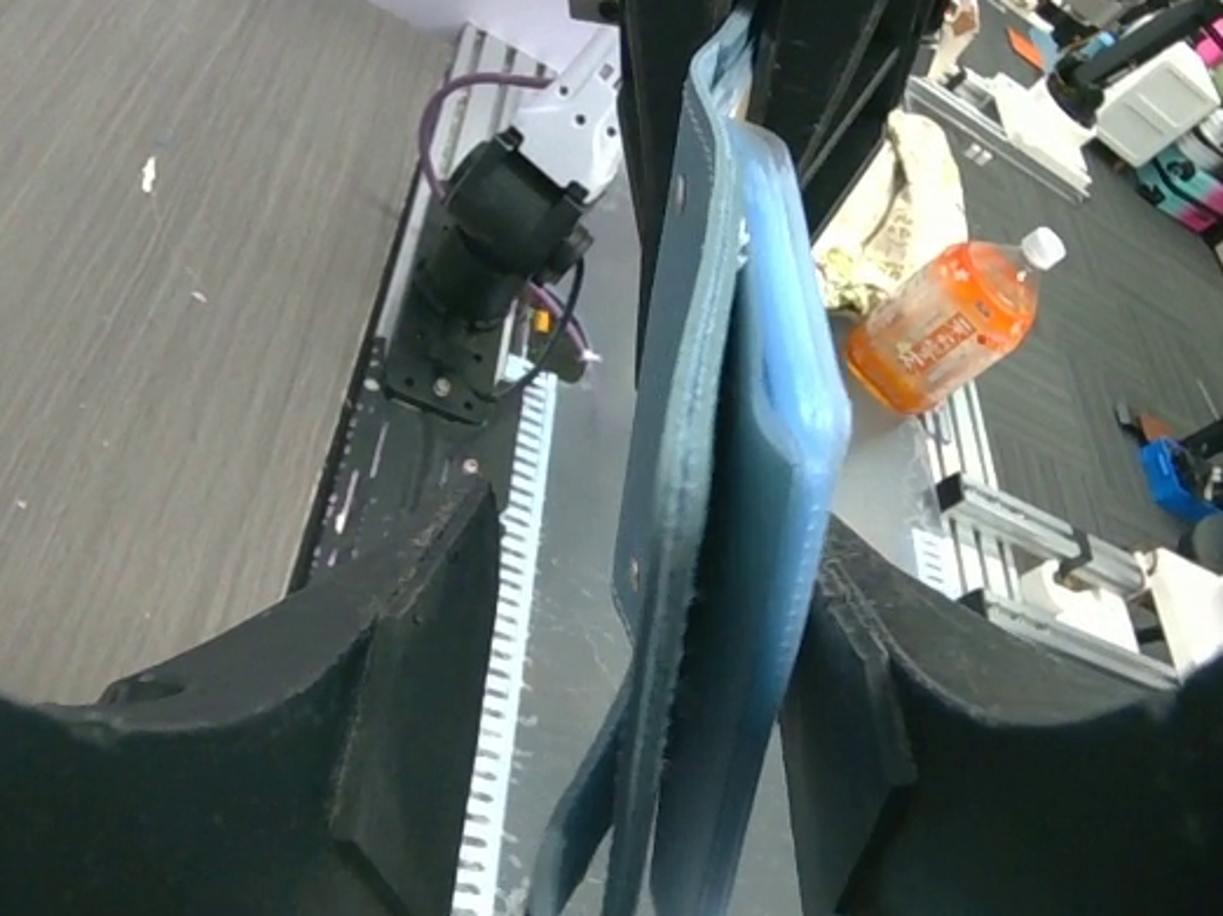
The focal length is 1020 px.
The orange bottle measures 9.9 cm across.
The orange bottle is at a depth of 83.7 cm.
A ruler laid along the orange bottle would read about 20.4 cm.
